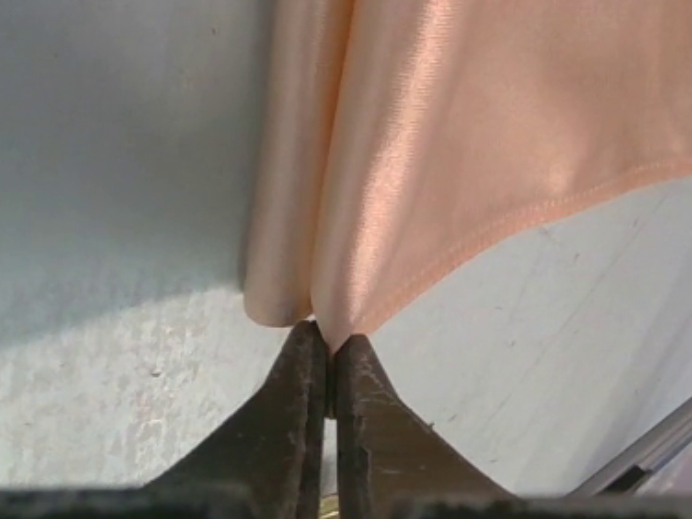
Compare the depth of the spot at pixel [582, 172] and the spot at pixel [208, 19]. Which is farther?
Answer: the spot at pixel [582, 172]
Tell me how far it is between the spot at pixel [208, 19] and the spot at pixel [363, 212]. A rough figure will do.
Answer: 4 cm
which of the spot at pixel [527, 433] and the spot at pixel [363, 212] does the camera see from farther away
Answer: the spot at pixel [527, 433]
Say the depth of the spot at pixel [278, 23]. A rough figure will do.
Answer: 12 cm
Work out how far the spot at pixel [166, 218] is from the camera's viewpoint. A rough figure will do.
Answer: 13 cm
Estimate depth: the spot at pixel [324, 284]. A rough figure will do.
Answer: 15 cm
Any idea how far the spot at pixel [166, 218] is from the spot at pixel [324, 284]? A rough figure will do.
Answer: 3 cm
